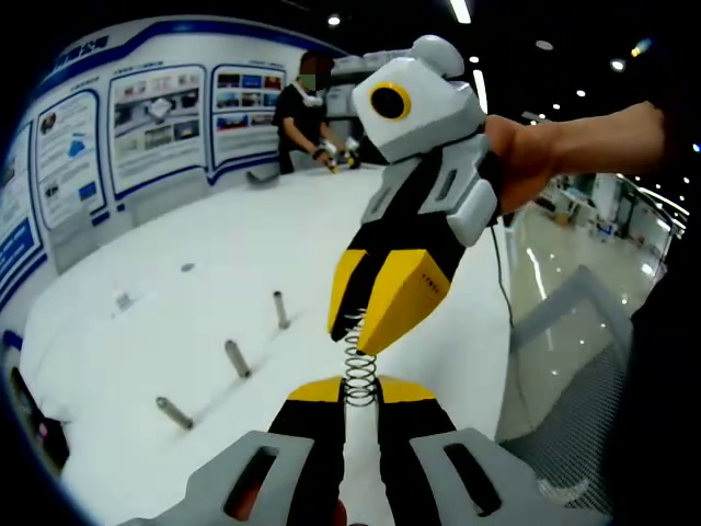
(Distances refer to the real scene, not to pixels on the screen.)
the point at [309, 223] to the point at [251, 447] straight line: 60.0 cm
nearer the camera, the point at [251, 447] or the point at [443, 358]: the point at [251, 447]
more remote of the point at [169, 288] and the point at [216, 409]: the point at [169, 288]
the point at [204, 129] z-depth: 150.8 cm
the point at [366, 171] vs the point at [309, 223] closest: the point at [309, 223]
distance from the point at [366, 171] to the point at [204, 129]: 157.2 cm
